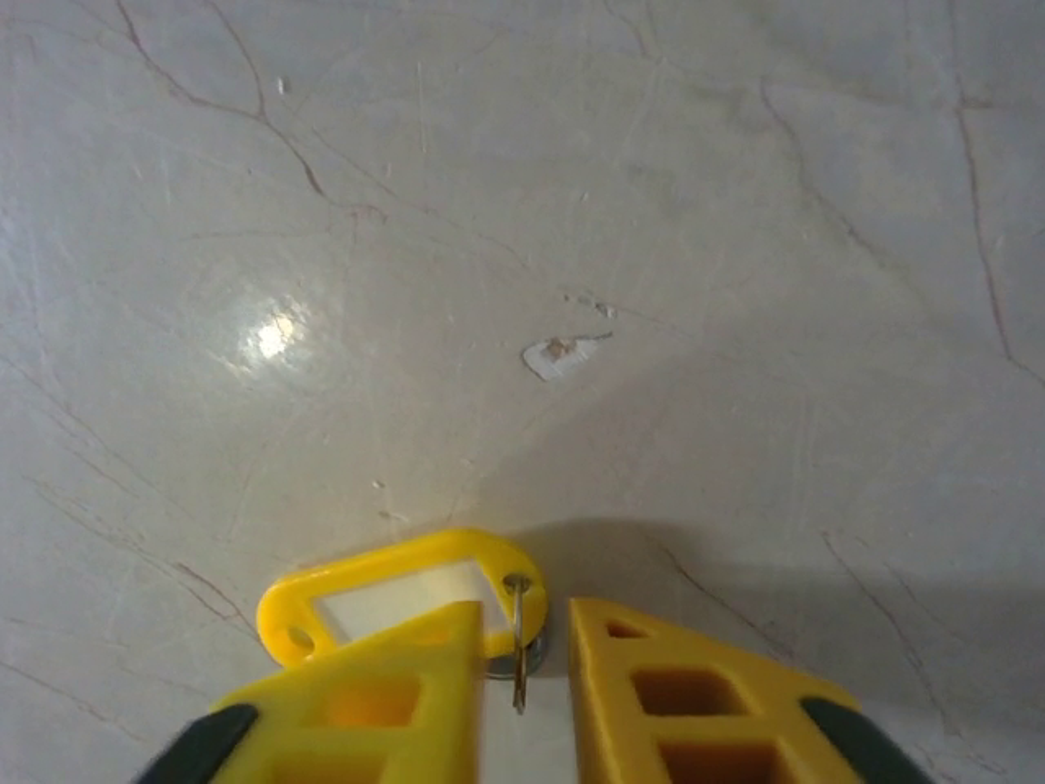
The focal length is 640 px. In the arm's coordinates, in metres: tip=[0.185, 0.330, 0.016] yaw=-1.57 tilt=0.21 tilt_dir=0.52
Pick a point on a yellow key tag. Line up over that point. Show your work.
Yellow key tag: at (384, 592)
Spot straight below the gripper: (527, 619)
Error right in the picture ~ -0.023 m
Error up in the picture ~ 0.002 m
Picture right, in the arm's axes = (cos(yaw), sin(yaw)) = (cos(-1.57), sin(-1.57)) = (0.001, -1.000)
Picture up, in the arm's axes = (-sin(yaw), cos(yaw)) = (1.000, 0.001)
Move = error right * picture right + error up * picture up = -0.023 * (0.001, -1.000) + 0.002 * (1.000, 0.001) = (0.002, 0.023) m
Target = tip + move = (0.185, 0.330) + (0.002, 0.023) = (0.187, 0.353) m
Length of the move = sqrt(0.002**2 + 0.023**2) = 0.023 m
Lined up before moving (within 0.02 m)? 0.023 >= 0.02, so no
